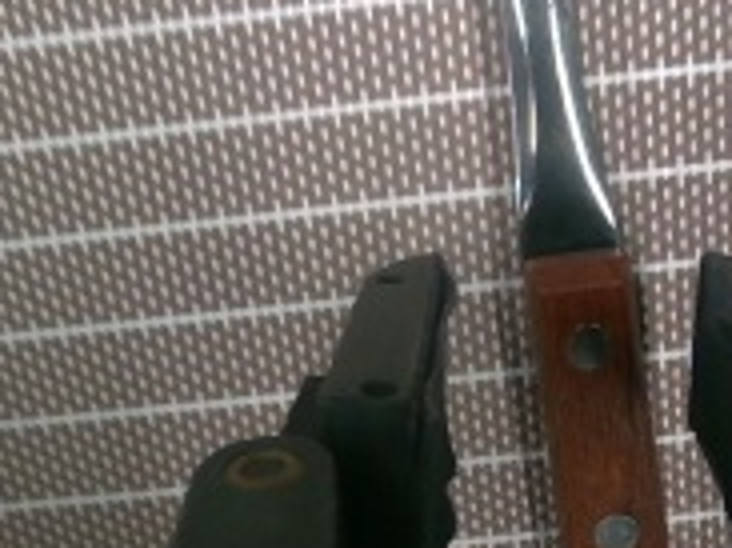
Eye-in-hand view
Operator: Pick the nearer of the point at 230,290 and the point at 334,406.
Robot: point at 334,406
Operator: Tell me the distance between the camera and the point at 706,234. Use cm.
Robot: 11.3
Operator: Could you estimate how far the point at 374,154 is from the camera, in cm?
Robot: 11.5
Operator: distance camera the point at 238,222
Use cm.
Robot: 12.0
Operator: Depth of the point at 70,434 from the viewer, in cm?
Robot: 13.2
